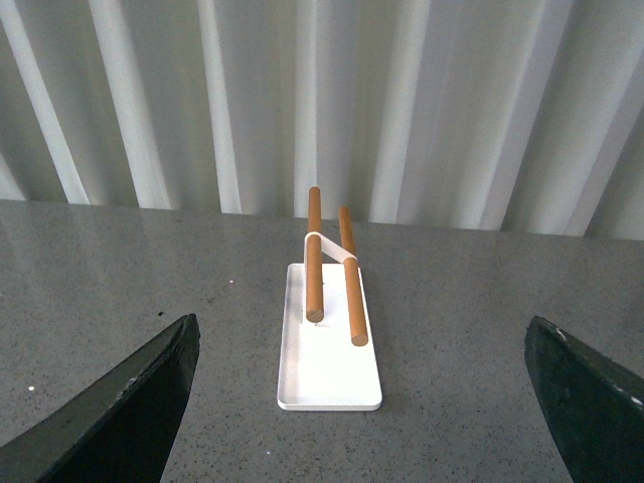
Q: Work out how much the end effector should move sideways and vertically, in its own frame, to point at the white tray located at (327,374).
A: 0.002m left, then 0.268m down
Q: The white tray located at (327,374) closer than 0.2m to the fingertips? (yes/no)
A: No
